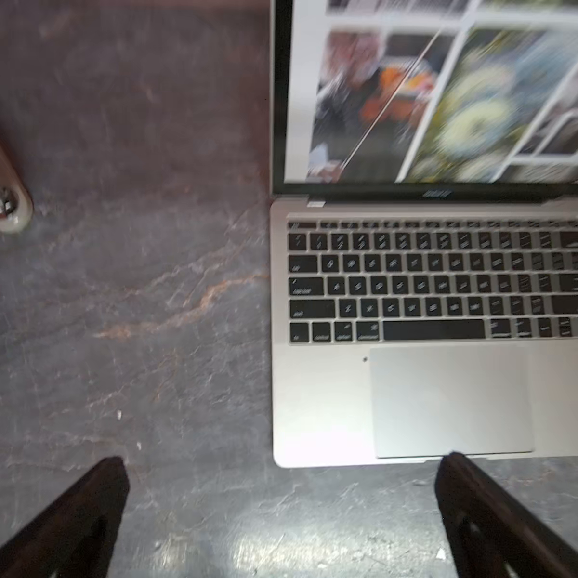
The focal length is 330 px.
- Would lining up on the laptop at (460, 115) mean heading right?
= yes
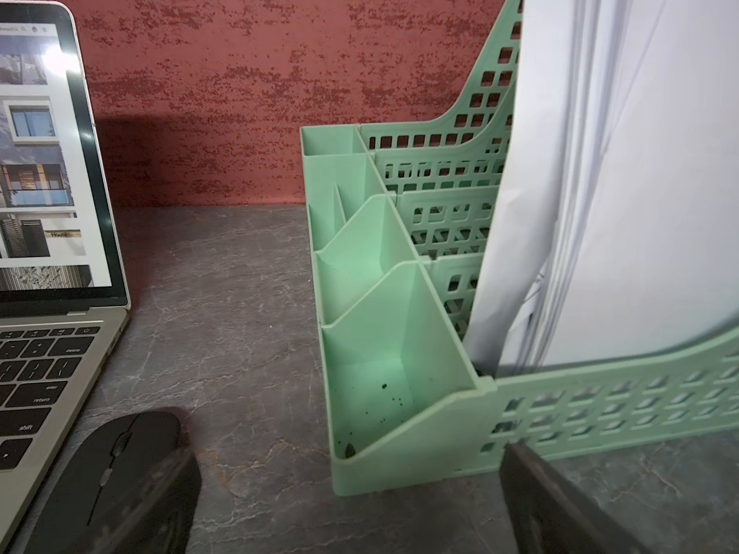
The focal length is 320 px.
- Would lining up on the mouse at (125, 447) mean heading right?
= no
